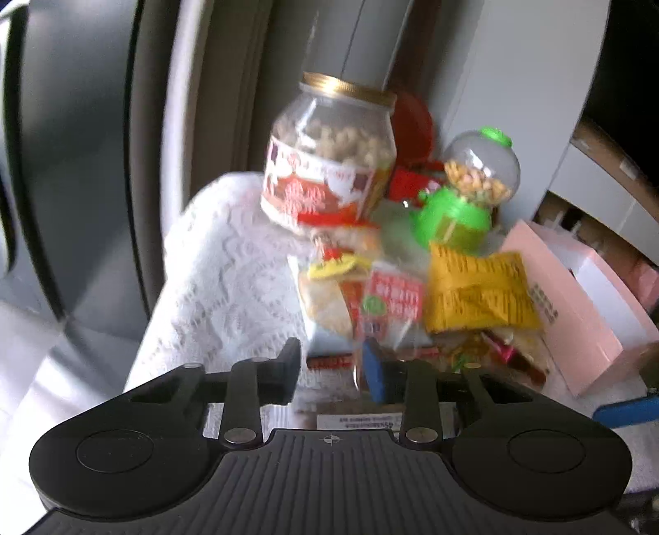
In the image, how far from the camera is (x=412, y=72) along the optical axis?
0.880 m

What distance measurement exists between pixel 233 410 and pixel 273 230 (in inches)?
8.65

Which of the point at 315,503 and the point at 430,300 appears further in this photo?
the point at 430,300

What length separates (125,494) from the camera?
0.037m

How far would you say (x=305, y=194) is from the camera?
0.827 ft

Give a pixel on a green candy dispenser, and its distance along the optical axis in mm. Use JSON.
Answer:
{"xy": [470, 189], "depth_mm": 281}

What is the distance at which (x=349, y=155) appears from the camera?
23.8 cm

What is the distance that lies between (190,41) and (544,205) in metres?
1.542

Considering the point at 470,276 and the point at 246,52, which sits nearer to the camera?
the point at 470,276

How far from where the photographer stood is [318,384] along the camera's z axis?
16.3cm

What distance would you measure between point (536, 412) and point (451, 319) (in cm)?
13.9

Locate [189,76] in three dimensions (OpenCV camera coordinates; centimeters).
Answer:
(-18.8, -26.4, 32.2)

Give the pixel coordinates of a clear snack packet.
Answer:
[358, 362]

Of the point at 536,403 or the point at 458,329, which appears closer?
the point at 536,403

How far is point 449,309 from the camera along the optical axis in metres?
0.202

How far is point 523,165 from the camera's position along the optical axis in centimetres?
81.0

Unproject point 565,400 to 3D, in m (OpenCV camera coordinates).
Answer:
(0.206, 0.112, 0.194)

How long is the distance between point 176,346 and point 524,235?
1.153ft

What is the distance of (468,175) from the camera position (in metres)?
0.274

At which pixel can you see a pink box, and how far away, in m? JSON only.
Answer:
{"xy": [576, 312], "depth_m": 0.216}

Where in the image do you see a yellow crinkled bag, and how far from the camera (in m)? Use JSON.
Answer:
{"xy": [480, 289], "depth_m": 0.209}
